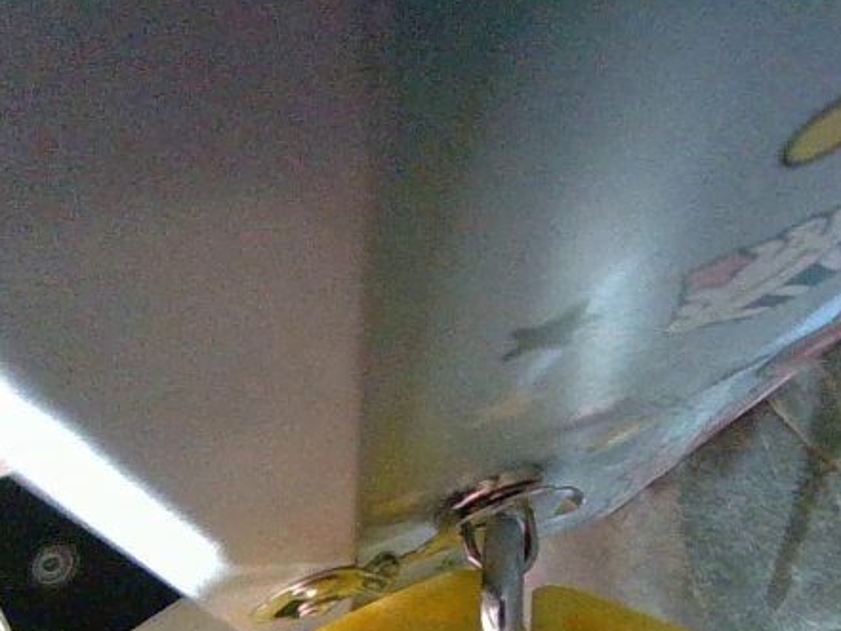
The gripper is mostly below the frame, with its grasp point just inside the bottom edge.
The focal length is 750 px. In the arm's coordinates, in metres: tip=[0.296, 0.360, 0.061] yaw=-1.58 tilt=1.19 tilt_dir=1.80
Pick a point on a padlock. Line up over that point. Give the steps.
Padlock: pixel (504, 572)
Where the gripper would land: (798, 509)
Offset right in the image ~ 0.002 m
Offset up in the image ~ 0.014 m (measured parallel to the ground, though from here the point appears below the landing spot)
Image right, in the arm's axes = (cos(yaw), sin(yaw)) = (cos(-1.58), sin(-1.58)) = (-0.009, -1.000)
Image up, in the arm's axes = (-sin(yaw), cos(yaw)) = (1.000, -0.009)
Move = offset right * image right + offset up * image up = 0.002 * (-0.009, -1.000) + 0.014 * (1.000, -0.009) = (0.014, -0.002) m
Target = tip + move = (0.296, 0.360) + (0.014, -0.002) = (0.310, 0.358) m
Length of the move = sqrt(0.014**2 + (-0.002)**2) = 0.014 m
Lined up already (within 0.02 m)? 0.014 < 0.02, so yes
